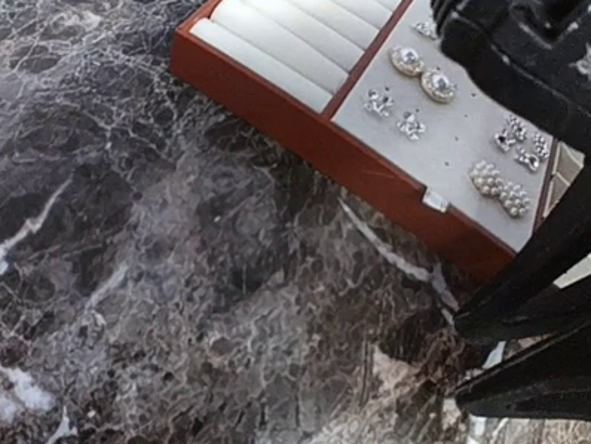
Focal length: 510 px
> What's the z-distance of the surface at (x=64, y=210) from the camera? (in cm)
15.4
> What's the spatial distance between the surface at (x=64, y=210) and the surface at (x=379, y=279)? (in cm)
11.0
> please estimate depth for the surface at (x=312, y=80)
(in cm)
17.6
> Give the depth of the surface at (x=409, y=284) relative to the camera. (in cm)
18.2
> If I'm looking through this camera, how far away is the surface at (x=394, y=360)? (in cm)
16.9
